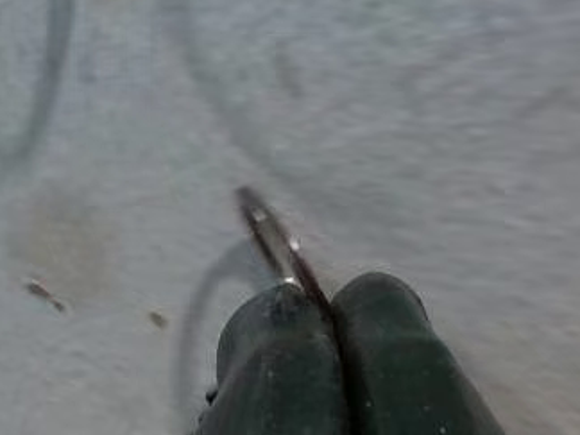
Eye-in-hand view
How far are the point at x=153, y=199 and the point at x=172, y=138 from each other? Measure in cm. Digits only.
1.2
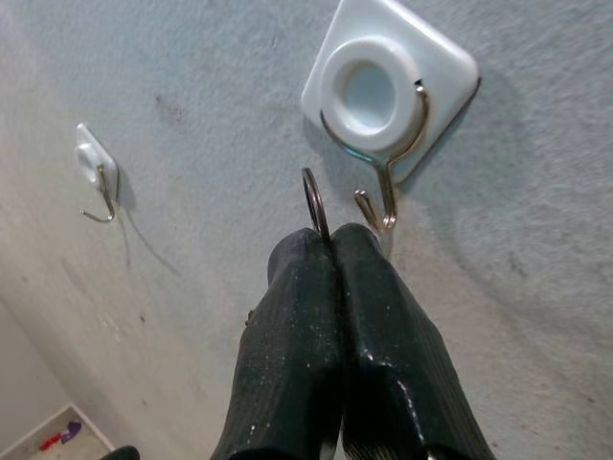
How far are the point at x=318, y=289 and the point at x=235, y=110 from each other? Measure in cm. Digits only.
9.7
